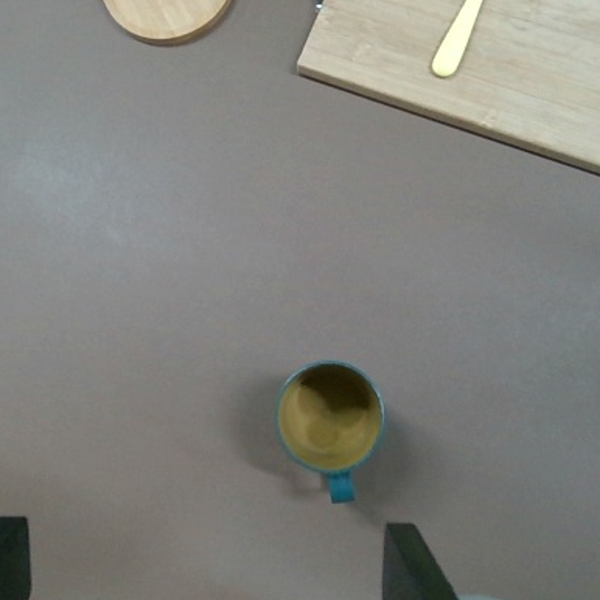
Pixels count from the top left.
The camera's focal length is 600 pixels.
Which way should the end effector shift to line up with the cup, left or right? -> Relative to the end effector, the cup falls on the right.
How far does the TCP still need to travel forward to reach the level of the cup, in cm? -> The axial distance from the jaws to the cup is 31.7 cm.
